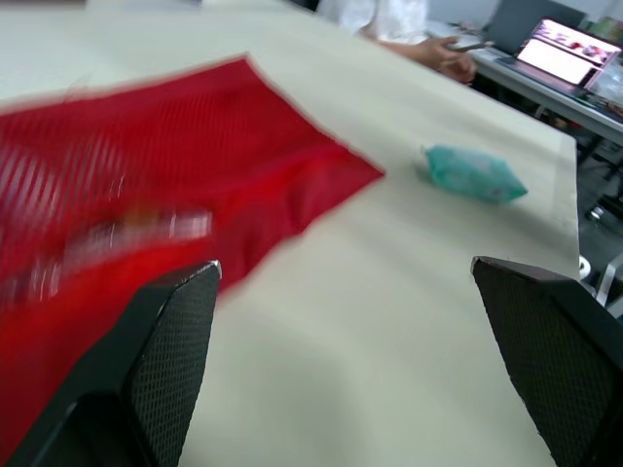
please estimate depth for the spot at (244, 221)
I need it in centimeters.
about 21.4 cm
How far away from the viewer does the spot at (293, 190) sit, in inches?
about 9.9 in
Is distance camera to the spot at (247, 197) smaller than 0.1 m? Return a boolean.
false
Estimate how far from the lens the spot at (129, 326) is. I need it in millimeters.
about 65 mm
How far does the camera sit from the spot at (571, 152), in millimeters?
about 561 mm
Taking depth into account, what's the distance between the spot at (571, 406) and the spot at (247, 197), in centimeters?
about 19.1 cm
